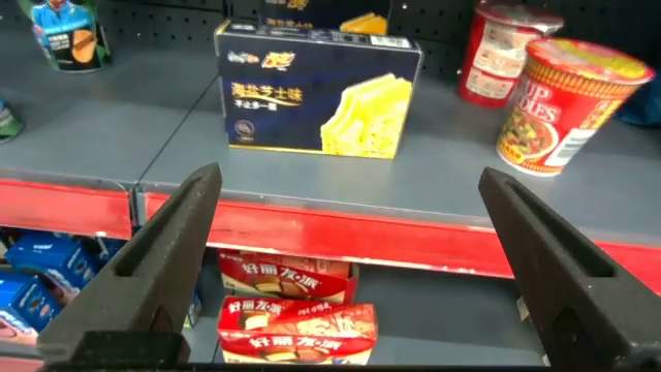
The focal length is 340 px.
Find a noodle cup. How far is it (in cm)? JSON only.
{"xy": [553, 103], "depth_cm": 27.9}
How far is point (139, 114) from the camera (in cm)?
34.7
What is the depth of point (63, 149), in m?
0.294
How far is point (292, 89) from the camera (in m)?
0.273
